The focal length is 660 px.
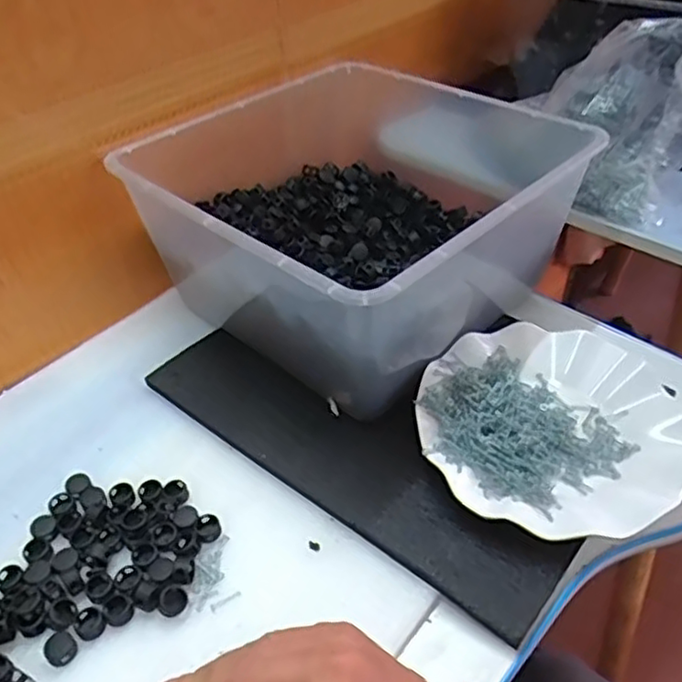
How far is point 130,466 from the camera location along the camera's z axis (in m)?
0.49

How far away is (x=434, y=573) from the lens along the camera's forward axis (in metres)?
0.41

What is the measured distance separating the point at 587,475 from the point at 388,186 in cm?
36.7

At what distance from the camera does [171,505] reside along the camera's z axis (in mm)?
454

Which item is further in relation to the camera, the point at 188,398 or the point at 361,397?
the point at 188,398

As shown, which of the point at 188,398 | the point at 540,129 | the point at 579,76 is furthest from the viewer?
the point at 579,76

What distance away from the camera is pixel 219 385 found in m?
0.53

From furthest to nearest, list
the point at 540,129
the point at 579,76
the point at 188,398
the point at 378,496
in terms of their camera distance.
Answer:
the point at 579,76 → the point at 540,129 → the point at 188,398 → the point at 378,496

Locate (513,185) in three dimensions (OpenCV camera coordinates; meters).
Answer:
(0.170, -0.153, 0.652)

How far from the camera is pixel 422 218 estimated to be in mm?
668

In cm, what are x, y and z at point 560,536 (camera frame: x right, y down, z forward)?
(13.3, 11.9, 40.2)

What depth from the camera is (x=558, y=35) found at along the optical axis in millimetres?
791

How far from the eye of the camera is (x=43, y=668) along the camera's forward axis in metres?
0.38

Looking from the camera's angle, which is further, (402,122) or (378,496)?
(402,122)

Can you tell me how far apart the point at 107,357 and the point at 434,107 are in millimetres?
389

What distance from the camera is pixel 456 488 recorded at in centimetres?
43.4

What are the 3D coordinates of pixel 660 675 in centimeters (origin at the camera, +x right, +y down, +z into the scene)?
(54.2, 56.7, 112.5)

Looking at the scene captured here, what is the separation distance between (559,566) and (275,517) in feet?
0.60

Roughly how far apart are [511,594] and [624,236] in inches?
13.31

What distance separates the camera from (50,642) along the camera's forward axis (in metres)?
0.39

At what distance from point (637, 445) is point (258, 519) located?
0.877 ft

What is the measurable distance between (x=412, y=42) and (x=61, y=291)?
0.53 meters
